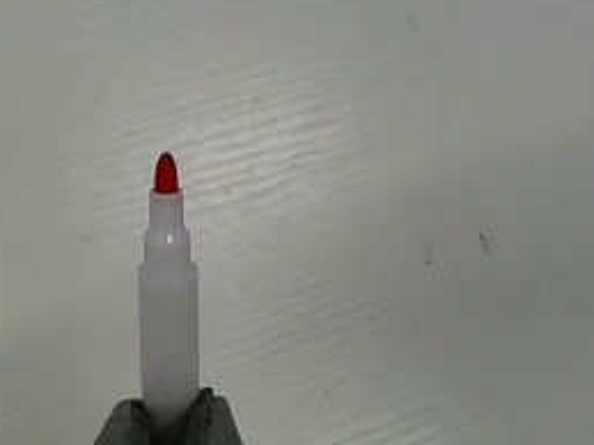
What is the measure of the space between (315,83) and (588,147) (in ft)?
0.27

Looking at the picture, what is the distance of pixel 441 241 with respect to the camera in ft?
0.87

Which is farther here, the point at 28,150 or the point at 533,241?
the point at 533,241

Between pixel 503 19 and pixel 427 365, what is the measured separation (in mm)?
102

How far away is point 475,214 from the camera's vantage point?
0.27 m

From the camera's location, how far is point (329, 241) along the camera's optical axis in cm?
26.0

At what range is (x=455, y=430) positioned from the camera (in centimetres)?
26.3

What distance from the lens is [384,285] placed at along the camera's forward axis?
10.31 inches

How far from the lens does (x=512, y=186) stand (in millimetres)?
271

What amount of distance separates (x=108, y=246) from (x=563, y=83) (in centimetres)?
14.0

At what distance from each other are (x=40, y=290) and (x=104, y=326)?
2.0 cm

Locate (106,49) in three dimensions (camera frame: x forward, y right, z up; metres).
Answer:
(0.252, -0.053, 0.048)

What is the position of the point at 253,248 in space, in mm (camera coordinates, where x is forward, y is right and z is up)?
(256, -13, -8)

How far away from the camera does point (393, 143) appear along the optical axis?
265mm

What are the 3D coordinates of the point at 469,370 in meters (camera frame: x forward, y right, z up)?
(0.265, 0.049, -0.043)

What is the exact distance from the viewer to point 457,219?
26.7 centimetres

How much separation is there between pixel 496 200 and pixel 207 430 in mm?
165

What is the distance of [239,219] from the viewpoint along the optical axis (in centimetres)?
25.6

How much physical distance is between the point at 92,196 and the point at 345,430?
3.82 inches
